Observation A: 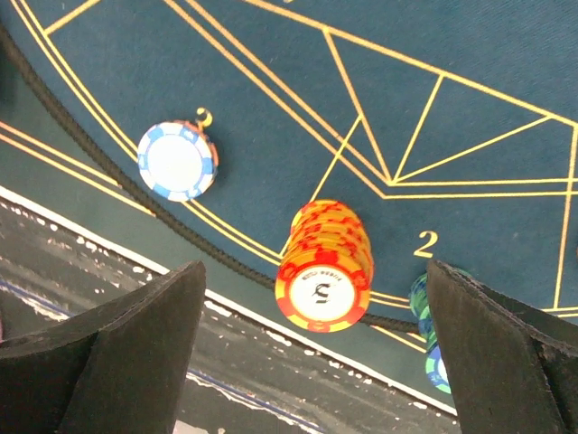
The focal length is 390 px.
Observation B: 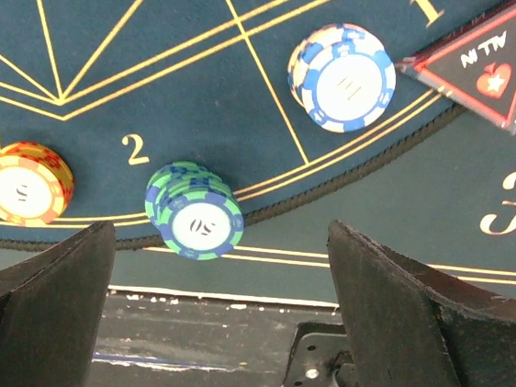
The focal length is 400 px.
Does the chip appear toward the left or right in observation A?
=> left
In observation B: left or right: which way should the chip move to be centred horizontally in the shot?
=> left
